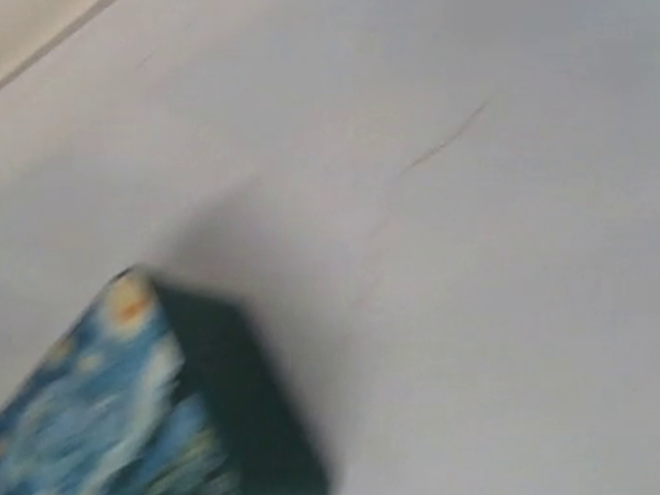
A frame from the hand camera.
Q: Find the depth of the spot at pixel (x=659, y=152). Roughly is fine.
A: 30 cm
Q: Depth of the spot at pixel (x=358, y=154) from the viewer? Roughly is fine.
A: 39 cm
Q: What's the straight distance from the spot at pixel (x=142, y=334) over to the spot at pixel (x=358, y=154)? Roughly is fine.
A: 14 cm
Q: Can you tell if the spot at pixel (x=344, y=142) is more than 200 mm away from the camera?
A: Yes
